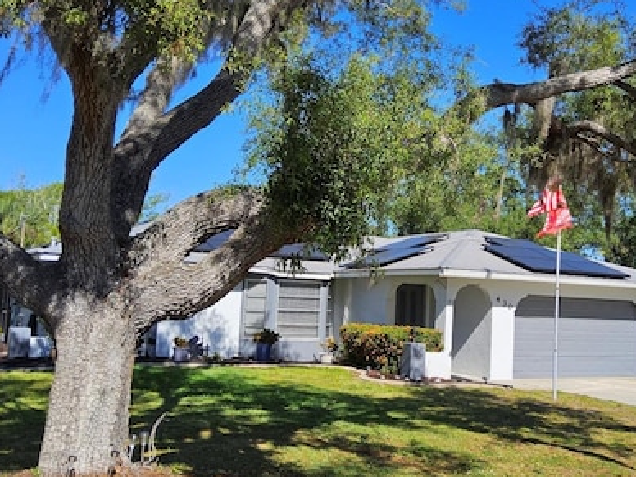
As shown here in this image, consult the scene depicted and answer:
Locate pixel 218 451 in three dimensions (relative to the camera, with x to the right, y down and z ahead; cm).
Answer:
(-107, 232, 793)

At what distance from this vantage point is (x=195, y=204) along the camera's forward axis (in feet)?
20.0

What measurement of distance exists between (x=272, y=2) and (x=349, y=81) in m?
1.98

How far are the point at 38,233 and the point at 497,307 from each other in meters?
26.2

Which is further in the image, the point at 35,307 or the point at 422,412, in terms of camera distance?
the point at 422,412

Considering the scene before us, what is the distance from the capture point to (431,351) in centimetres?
1613

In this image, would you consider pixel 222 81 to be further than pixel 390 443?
No

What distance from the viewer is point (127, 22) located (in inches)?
222

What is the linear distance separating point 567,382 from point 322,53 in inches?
507

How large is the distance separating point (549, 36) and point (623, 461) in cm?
585

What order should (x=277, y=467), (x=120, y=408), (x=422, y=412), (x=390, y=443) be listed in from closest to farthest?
(x=120, y=408) < (x=277, y=467) < (x=390, y=443) < (x=422, y=412)

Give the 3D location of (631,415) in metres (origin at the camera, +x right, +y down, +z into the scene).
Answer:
(5.24, 2.96, 11.50)

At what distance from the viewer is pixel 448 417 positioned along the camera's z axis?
1084cm

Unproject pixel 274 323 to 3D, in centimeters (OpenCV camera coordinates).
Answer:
(-111, 224, 1904)

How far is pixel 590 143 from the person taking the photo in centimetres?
938

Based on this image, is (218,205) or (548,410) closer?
(218,205)

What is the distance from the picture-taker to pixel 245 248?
590 centimetres

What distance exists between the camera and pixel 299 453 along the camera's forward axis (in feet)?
26.3

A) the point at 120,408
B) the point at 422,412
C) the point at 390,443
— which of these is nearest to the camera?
the point at 120,408

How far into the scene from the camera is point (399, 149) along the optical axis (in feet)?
17.6

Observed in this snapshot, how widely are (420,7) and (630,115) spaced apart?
10.6ft

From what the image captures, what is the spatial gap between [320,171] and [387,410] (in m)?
6.82

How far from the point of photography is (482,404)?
1242 cm
